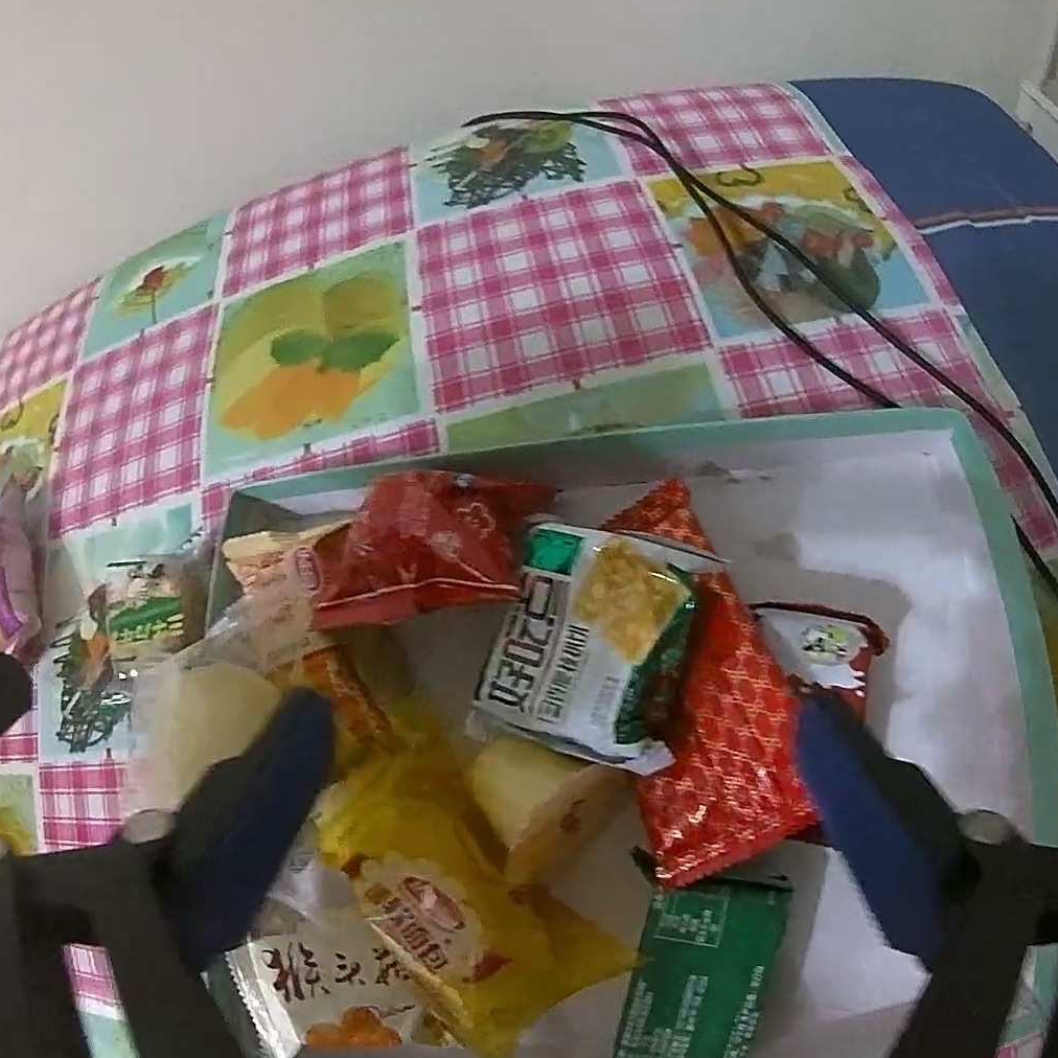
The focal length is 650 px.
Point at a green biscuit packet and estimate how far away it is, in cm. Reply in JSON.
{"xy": [591, 647], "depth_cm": 17.5}
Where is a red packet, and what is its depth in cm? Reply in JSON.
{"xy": [731, 794], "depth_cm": 16.5}
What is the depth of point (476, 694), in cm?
19.0
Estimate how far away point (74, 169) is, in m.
0.299
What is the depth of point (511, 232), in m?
0.304
